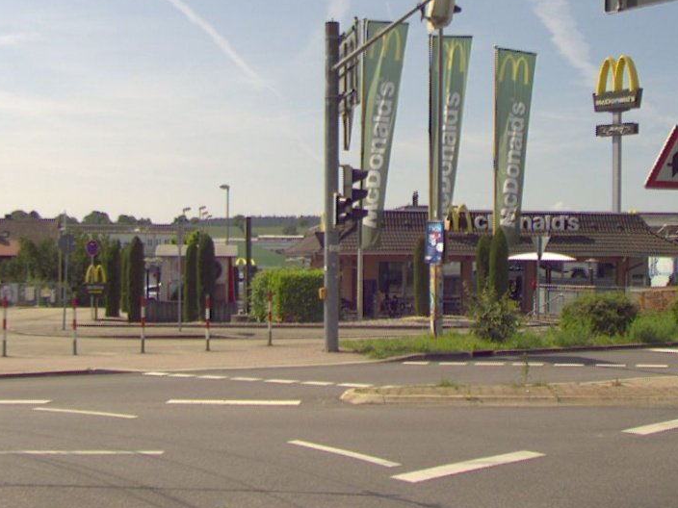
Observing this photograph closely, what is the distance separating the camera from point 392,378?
45.7ft

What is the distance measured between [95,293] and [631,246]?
74.1ft

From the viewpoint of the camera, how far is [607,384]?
1200 cm

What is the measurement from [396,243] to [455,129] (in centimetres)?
985

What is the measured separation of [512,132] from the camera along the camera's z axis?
33.2 meters

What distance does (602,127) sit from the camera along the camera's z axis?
58160 mm

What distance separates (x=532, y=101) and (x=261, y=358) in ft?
63.0

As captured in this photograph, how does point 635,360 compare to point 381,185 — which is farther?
point 381,185

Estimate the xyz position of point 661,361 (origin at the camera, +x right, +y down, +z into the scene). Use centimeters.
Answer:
(532, 170, 1592)

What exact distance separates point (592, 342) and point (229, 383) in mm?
8540

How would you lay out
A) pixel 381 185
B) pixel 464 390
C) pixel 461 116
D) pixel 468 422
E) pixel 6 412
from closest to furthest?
pixel 468 422 < pixel 6 412 < pixel 464 390 < pixel 381 185 < pixel 461 116

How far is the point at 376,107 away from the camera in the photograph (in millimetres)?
29292

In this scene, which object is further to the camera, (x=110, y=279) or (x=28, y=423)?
(x=110, y=279)

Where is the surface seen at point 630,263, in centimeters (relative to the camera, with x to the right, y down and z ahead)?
(1301, 39, 4306)

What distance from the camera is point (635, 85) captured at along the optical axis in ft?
186

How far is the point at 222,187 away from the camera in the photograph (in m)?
57.3

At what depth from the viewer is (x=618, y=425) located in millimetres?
9268

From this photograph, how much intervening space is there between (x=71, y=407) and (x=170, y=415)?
163cm

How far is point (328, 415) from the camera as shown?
1031 cm

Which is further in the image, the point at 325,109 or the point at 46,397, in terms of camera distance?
the point at 325,109

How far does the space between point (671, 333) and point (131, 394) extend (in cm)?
1218

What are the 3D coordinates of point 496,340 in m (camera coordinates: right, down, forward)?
(3.19, 1.68, 19.37)

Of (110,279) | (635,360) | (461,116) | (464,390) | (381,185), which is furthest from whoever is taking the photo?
(110,279)
